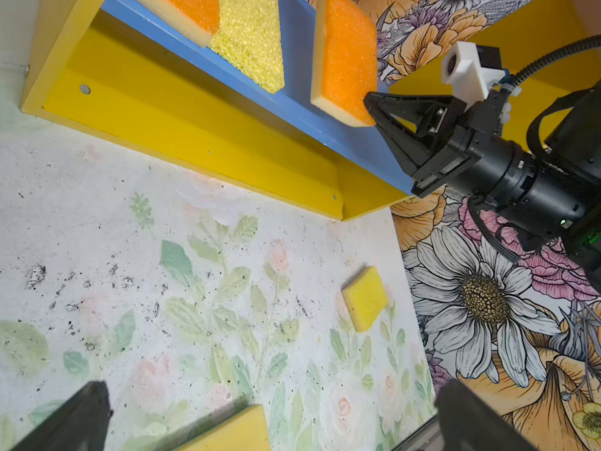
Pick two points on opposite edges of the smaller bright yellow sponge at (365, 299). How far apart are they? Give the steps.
Actual size ~ 7.5 cm
Edge pixels: (357, 277), (374, 320)
Size in pixels = sqrt((374 - 357)**2 + (320 - 277)**2) = 46 px
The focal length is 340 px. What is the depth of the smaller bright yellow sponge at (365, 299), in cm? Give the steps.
Depth = focal length * actual size / size in pixels = 340 * 7.5 / 46 = 55.4 cm
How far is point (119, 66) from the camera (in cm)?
35.5
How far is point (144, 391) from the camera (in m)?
0.29
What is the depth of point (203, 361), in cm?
33.8
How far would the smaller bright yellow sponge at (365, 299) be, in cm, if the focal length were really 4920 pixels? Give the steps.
Depth = focal length * actual size / size in pixels = 4920 * 7.5 / 46 = 802.2 cm
